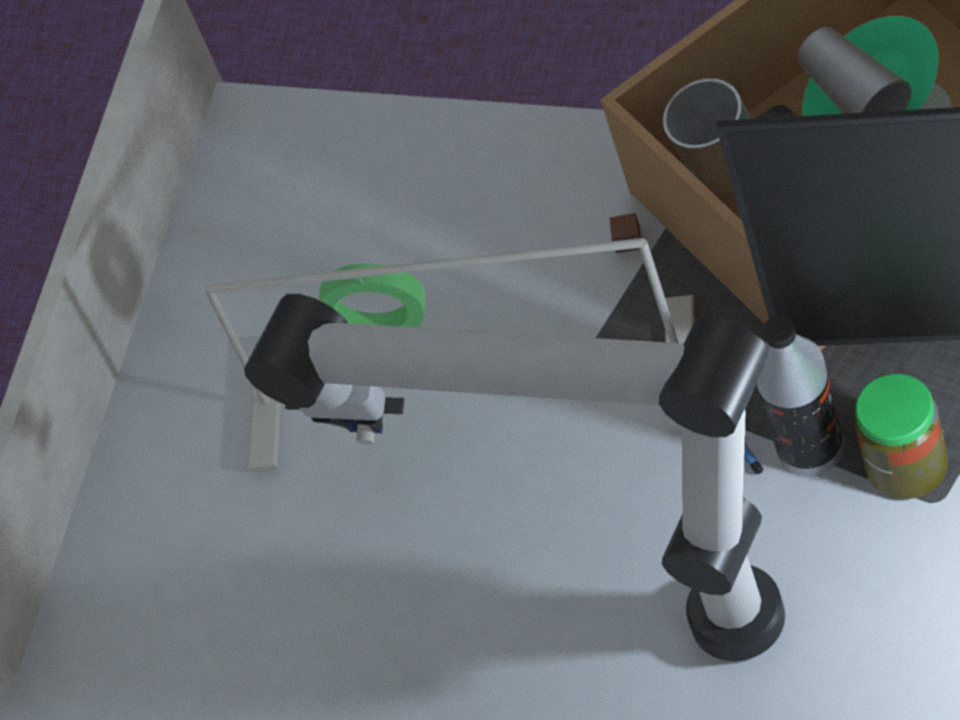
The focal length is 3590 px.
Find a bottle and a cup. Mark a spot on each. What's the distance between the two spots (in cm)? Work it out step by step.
Bottle: pixel (799, 401), depth ≈ 351.1 cm
Cup: pixel (852, 75), depth ≈ 367.4 cm
Gap in the image plane ≈ 33.9 cm
Depth gap = 367.4 - 351.1 = 16.3 cm
Straight-line distance = √(gap in the image plane² + depth gap²) = √(33.9² + 16.3²) = 37.6 cm
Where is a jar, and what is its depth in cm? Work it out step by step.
Location: (900, 436)
Edges: (860, 446), (940, 426)
Size in pixels = √((940 - 860)² + (446 - 426)²) = 82 px
Real size ≈ 8.1 cm
Depth = focal length · real size / size in pixels = 3590 · 8.1 / 82 = 354.6 cm
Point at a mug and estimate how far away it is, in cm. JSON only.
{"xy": [699, 129], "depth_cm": 380.1}
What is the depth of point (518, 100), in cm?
475.1
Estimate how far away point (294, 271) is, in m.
3.907
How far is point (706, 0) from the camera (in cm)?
477.2
